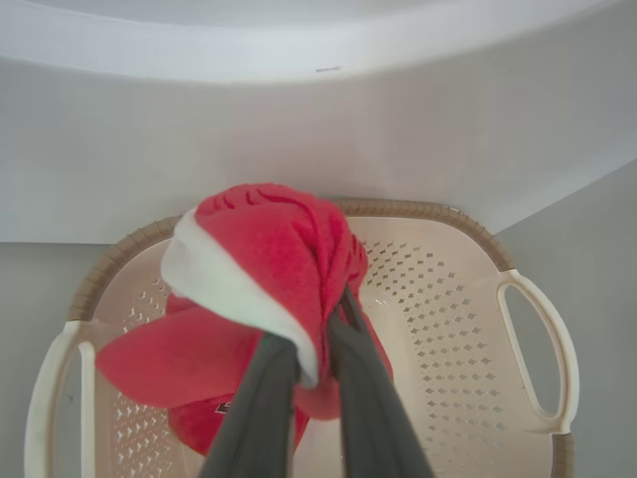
**Question:** What's the camera depth reading for the basket at (x=441, y=299), in mm? Just the number.
**Answer:** 271

**Question:** From the camera, how far is the point at (x=168, y=43), in mm? Just the number.
**Answer:** 119

**Question:** Guess how far the point at (x=506, y=85) is from the lens. [mm] Just the number.
**Answer:** 131

**Question:** What is the depth value of the point at (x=369, y=235), in mm? Just the number.
**Answer:** 256

**Question:** closer one? the point at (x=15, y=123) / the point at (x=411, y=320)
**Answer:** point at (x=15, y=123)

**Question:** How far is the point at (x=527, y=99) from me, looking through this camera, in mm? Just the number.
**Answer:** 140

